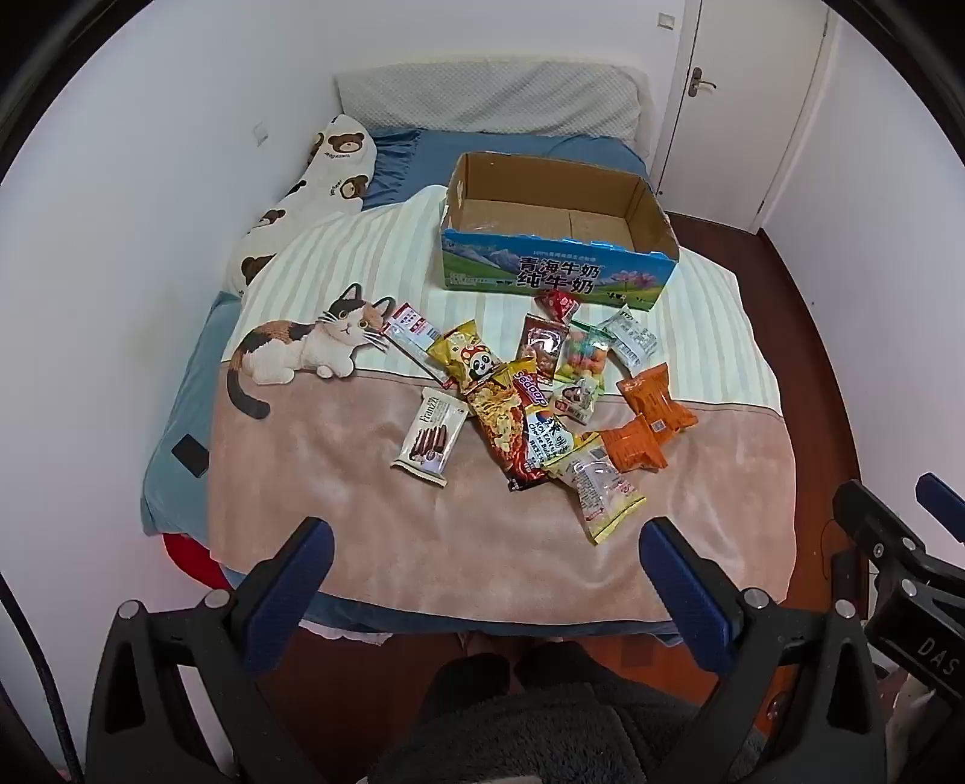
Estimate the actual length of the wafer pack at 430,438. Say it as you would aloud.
Twelve centimetres.

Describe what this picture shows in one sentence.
Two gripper jaws reach toward a bed where assorted packaged snacks lie in front of an open box, with a cat design on the bedding and a white door behind.

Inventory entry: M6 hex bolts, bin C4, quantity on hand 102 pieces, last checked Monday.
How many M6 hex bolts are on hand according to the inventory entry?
102 pieces

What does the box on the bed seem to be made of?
Cardboard

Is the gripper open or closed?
The gripper is open.

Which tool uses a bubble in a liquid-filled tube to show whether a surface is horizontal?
A spirit level

